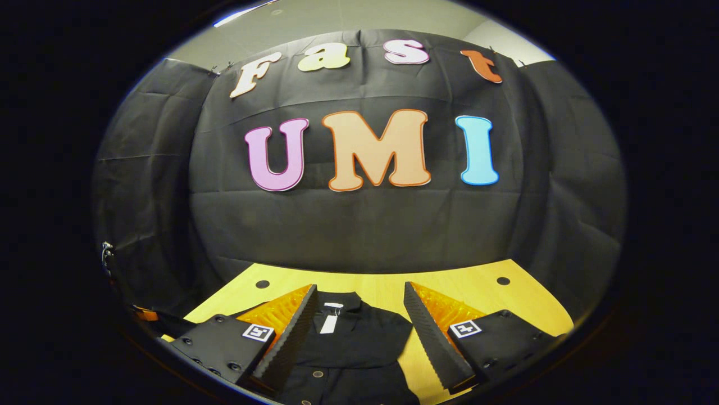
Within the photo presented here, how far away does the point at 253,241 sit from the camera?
71.4 centimetres

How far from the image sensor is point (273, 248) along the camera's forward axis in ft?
2.36

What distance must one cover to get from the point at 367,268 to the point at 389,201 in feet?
1.02

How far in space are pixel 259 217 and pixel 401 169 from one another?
0.58m

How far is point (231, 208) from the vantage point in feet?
2.21

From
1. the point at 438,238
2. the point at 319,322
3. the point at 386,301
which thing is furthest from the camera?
the point at 438,238

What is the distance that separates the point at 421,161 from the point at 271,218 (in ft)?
1.99

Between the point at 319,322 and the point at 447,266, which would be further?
the point at 447,266

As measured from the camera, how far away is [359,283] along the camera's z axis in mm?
605

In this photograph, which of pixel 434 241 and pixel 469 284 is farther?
pixel 434 241

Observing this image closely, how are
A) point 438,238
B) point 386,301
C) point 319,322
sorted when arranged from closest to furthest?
point 319,322
point 386,301
point 438,238

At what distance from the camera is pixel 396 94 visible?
0.51 meters

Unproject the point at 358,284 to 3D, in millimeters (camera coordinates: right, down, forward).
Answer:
(9, 247, 594)

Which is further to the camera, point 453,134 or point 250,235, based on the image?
point 250,235

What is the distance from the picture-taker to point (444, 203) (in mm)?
605

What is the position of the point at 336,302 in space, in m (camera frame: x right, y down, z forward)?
(-0.054, 0.268, 0.486)

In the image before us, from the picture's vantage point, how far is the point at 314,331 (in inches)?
14.60

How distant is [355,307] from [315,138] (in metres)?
0.62

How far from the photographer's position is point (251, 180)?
0.63 m

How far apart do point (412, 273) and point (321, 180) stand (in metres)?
0.54

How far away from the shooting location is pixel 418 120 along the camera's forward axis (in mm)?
527

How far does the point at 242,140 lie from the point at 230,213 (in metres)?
0.36

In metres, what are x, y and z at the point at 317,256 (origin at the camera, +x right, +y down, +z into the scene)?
(-0.154, 0.163, 0.716)
